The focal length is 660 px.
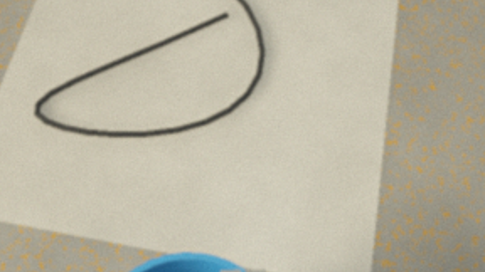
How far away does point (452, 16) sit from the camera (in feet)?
1.54

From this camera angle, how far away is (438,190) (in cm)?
40.3

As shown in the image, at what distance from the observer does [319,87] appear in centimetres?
43.7

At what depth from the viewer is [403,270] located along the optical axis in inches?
14.85

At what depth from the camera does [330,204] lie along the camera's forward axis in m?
0.40

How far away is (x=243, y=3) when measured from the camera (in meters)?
0.47
